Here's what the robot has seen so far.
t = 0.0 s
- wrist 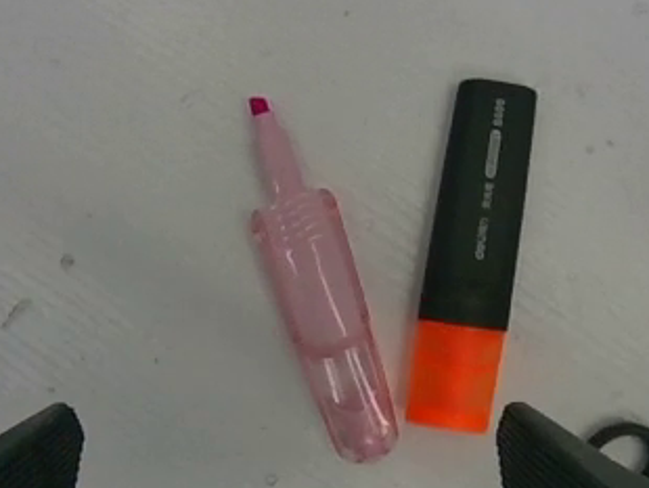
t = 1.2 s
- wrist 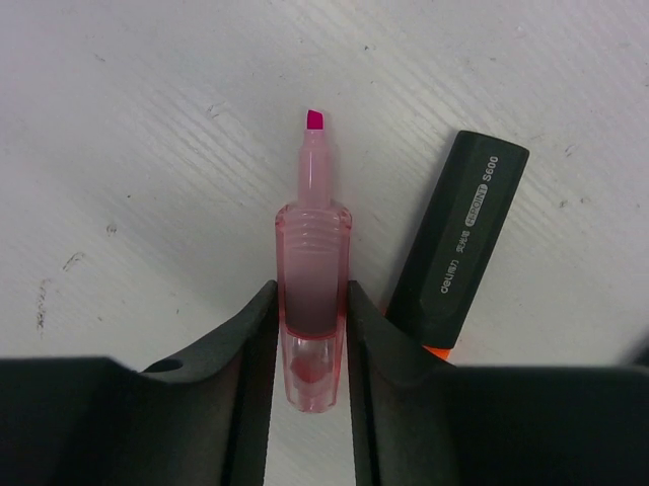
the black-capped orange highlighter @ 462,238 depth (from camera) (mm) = 129
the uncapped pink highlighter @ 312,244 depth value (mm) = 134
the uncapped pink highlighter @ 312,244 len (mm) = 113
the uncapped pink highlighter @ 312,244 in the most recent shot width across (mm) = 25
